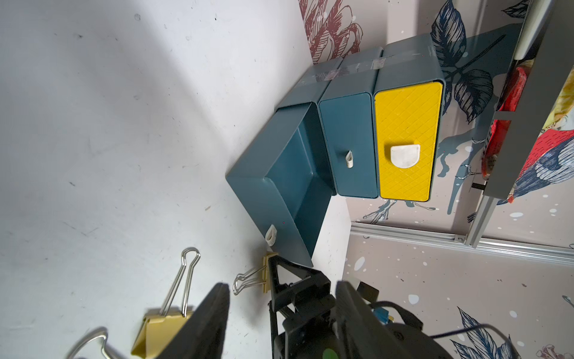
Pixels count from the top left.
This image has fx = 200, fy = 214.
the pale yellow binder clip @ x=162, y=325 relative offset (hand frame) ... 10.5 cm to the left, 10.0 cm down, 3.9 cm forward
